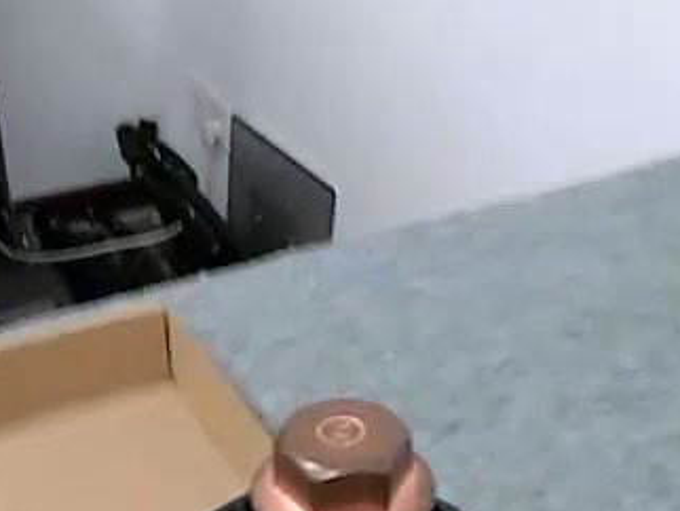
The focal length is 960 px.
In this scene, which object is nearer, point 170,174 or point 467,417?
point 467,417

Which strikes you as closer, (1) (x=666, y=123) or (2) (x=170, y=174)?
(1) (x=666, y=123)

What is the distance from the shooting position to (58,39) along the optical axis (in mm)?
1661

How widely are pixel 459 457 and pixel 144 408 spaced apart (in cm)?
16.8

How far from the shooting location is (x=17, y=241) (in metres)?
1.808

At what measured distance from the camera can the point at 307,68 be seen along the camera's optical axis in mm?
1358

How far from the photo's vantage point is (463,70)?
3.384 ft

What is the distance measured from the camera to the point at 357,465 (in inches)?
4.49

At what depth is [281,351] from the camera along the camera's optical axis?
55.2cm

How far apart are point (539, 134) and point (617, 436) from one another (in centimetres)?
52.1

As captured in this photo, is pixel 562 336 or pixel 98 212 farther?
pixel 98 212

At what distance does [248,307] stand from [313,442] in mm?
478

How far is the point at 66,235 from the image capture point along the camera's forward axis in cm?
182.9

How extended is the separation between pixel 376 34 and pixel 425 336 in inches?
27.06

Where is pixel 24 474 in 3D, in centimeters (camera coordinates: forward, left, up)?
(47.0, 15.5, -10.8)

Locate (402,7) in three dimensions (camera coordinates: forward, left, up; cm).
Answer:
(110.4, -7.0, 27.6)

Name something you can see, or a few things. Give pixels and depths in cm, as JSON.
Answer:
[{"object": "bolt", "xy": [338, 480], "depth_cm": 11.3}]

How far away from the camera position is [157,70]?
1.770 metres
